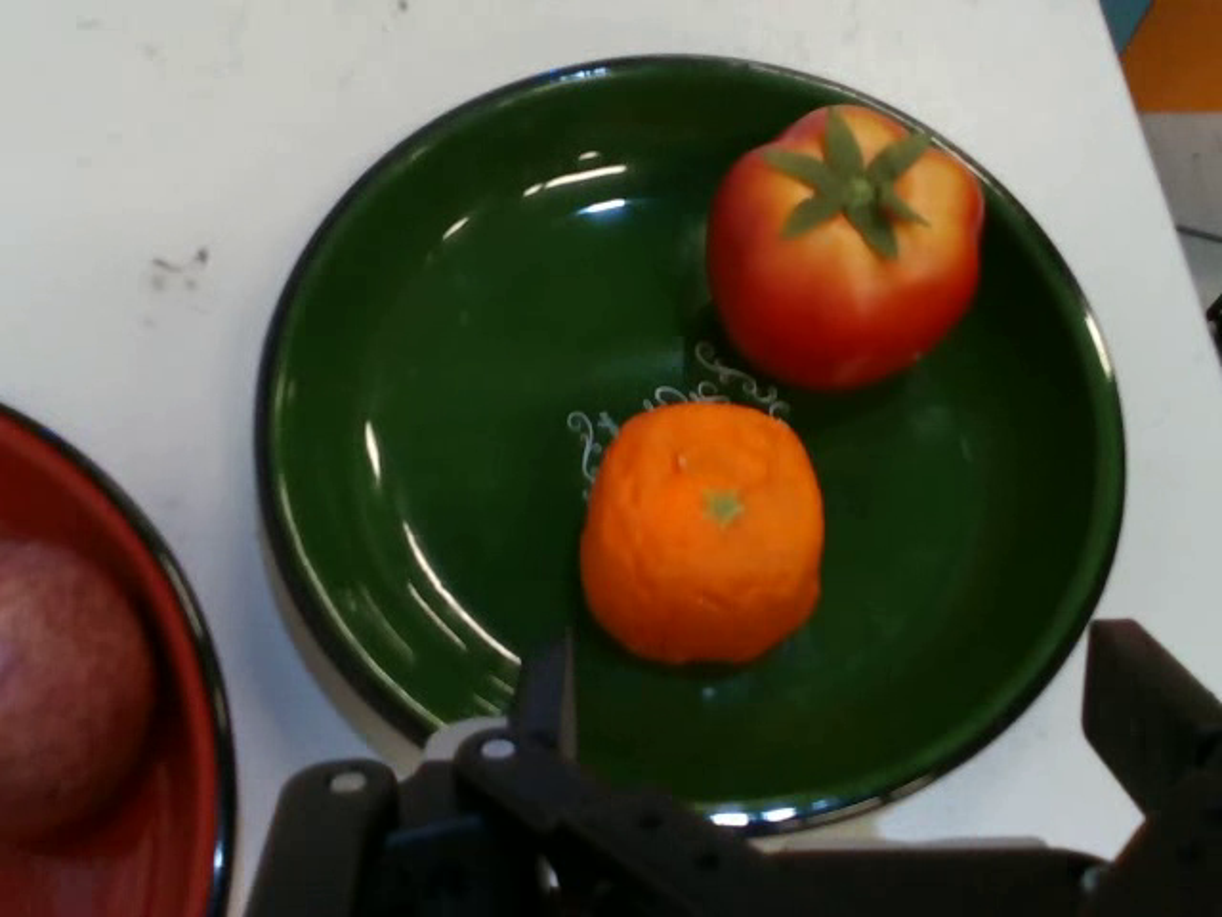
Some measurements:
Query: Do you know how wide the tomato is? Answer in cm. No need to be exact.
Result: 7 cm
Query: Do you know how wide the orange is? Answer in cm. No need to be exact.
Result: 6 cm
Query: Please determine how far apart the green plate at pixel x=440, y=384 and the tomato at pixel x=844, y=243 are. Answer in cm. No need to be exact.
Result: 12 cm
